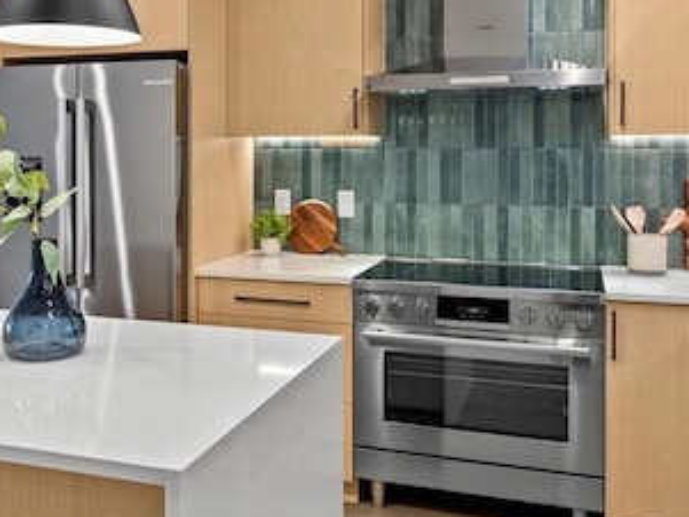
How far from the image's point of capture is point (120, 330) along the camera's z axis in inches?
87.3

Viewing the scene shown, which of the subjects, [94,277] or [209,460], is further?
[94,277]

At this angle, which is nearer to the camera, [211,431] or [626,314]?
[211,431]

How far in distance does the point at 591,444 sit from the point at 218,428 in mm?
1917

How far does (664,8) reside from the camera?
297 centimetres

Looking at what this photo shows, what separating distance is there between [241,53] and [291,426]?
2068mm

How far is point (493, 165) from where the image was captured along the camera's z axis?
11.6 feet

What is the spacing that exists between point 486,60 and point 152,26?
4.33ft

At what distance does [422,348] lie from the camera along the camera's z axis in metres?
3.13

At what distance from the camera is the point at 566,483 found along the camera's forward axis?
121 inches

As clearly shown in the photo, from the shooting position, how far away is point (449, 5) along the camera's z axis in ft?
10.7

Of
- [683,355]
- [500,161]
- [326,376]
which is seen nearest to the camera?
[326,376]

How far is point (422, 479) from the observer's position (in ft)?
10.5

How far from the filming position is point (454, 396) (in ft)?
10.3

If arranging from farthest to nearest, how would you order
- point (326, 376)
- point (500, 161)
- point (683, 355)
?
point (500, 161), point (683, 355), point (326, 376)

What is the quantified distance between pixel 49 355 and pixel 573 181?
7.59 ft

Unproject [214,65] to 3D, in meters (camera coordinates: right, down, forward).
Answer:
(-0.54, -0.80, 3.33)

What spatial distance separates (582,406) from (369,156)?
4.50 ft

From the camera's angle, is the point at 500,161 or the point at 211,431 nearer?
the point at 211,431

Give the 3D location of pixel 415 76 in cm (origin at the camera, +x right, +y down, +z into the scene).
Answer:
(27, -70, 316)

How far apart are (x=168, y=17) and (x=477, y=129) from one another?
1376 millimetres

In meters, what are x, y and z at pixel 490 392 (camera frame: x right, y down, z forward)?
(0.52, 0.47, 3.10)

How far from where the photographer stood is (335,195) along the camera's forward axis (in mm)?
3748
